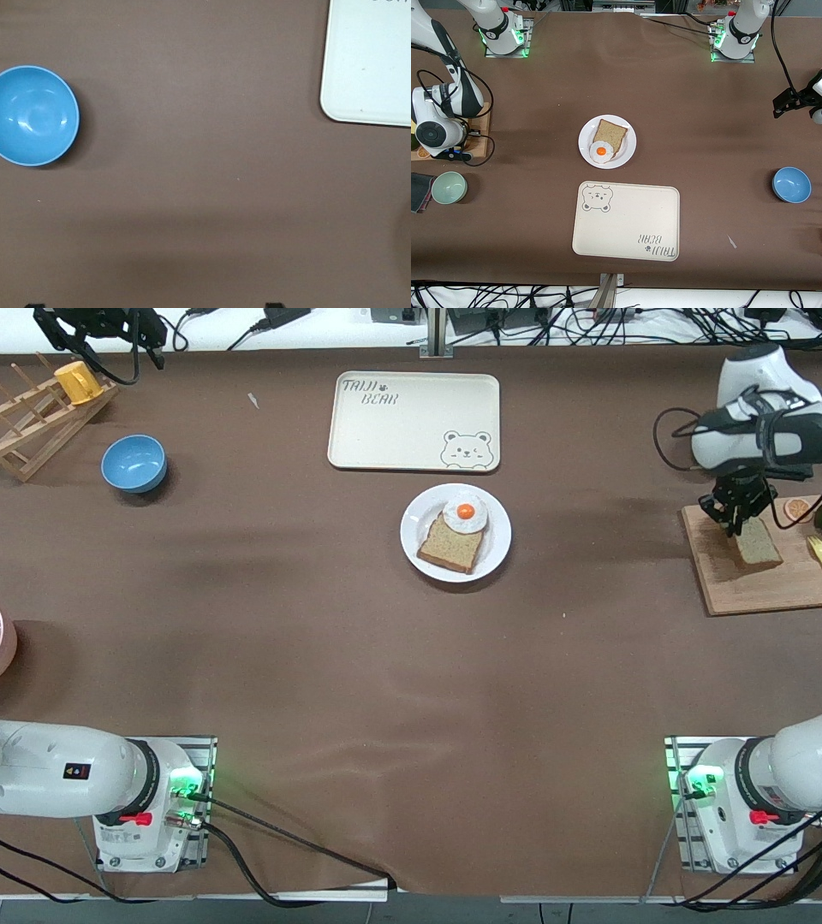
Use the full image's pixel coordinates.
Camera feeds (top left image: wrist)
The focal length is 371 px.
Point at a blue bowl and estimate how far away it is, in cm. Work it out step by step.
Pixel: (28, 116)
Edge pixels: (28, 64), (28, 166)
Apparent size = 166 − 64 = 102 px
Actual size ≈ 13.8 cm
Distance = focal length × actual size / apparent size = 371 × 13.8 / 102 = 50.2 cm
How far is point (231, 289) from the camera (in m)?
0.571
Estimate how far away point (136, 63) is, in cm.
54.1
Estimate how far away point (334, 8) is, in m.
0.536
